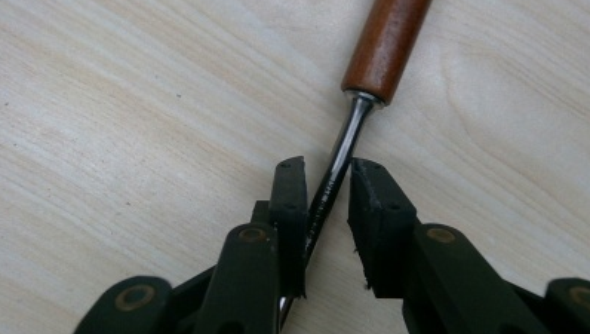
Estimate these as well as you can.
further back: point 154,79 or point 297,192:
Point 154,79
point 77,120–the thin metal shaft at 356,116 distance:
10.0 cm
farther from viewpoint point 484,15 vs the thin metal shaft at 356,116:
Point 484,15
measured depth of point 338,125:
12.0 cm
point 89,192 z-depth:
11.9 cm
point 77,120 distance from lens:
11.7 cm
camera depth of point 64,260:
12.1 cm
